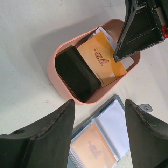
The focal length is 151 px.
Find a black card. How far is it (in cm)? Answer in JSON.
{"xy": [76, 74], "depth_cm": 25.1}
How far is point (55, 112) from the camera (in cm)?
10.7
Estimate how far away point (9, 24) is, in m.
0.22
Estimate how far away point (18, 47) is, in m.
0.22
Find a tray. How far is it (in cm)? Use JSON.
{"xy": [54, 70], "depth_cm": 20.2}
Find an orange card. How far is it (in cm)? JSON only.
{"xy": [92, 149], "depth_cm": 24.7}
